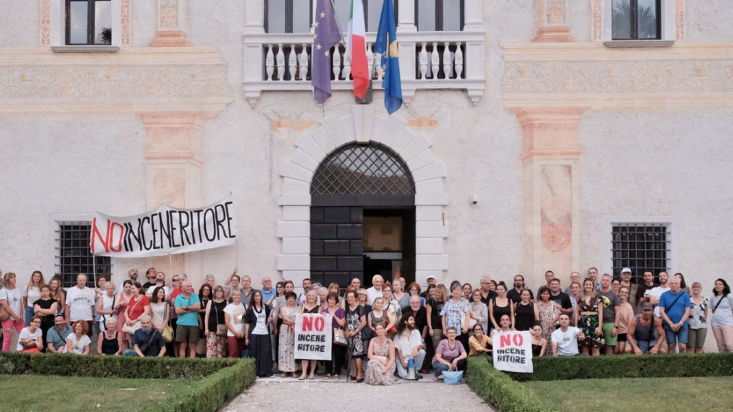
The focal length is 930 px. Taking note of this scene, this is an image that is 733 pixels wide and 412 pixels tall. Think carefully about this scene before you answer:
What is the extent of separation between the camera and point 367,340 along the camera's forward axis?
53.2 ft

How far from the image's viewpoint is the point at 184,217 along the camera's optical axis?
18.8m

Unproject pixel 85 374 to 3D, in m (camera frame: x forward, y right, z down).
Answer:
(15.49, -4.72, 2.82)

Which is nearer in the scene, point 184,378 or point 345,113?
point 184,378

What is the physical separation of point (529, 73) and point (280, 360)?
7740mm

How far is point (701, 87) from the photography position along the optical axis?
62.2ft

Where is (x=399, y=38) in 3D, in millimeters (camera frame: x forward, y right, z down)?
(19034, 674, -3421)

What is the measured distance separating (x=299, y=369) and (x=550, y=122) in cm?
711

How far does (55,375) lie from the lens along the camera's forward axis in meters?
15.3

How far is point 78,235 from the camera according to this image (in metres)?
19.1

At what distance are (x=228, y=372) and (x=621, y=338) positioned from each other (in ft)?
24.6

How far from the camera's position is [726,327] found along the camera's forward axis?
17541 mm

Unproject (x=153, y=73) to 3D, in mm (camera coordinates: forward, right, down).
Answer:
(19157, -4395, -2729)

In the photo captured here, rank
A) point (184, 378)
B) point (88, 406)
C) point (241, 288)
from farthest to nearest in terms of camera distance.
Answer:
1. point (241, 288)
2. point (184, 378)
3. point (88, 406)

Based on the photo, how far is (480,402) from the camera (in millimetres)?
13860

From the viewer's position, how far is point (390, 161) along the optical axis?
19.4 m

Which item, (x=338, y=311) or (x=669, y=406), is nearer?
(x=669, y=406)

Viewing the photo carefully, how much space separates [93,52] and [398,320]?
8.55 meters

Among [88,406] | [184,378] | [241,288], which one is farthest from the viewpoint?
[241,288]

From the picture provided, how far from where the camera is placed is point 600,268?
18750 mm

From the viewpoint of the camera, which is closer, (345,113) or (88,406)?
(88,406)

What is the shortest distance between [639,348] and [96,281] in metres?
10.8

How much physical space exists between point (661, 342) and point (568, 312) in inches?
72.3
